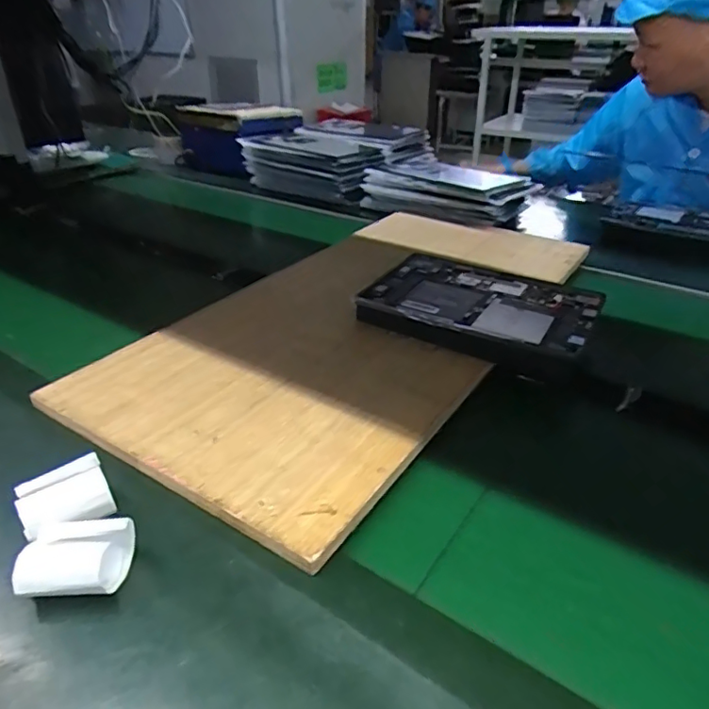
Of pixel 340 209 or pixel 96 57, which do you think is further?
pixel 96 57

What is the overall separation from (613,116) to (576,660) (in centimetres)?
113.5

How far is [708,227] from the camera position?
0.944 metres

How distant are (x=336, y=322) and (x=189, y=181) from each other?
93.7 centimetres

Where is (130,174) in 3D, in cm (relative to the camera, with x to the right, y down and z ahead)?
(-56.3, -45.2, 138.9)

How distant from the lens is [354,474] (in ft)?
1.439

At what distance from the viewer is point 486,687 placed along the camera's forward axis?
317mm

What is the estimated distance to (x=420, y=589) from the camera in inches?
14.90

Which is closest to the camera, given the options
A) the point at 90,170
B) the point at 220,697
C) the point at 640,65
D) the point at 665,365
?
the point at 220,697

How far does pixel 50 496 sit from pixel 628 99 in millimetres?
1214

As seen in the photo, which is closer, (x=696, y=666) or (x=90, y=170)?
(x=696, y=666)

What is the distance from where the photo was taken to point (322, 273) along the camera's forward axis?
0.772m

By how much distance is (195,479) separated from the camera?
0.436 meters

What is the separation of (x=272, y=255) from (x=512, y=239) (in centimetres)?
55.6

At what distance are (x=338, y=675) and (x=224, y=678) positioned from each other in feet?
0.222

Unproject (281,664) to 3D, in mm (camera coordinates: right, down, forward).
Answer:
(-44, 185, 331)

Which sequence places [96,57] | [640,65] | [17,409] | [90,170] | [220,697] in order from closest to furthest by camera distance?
[220,697], [17,409], [640,65], [90,170], [96,57]

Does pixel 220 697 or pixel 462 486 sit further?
pixel 462 486

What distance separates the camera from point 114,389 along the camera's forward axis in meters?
0.545

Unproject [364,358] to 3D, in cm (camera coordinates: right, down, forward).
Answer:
(1.1, 0.5, 59.2)

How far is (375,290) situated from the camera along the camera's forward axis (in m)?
0.666

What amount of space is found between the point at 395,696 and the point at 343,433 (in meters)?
0.216

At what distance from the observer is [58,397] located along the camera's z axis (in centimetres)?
53.1
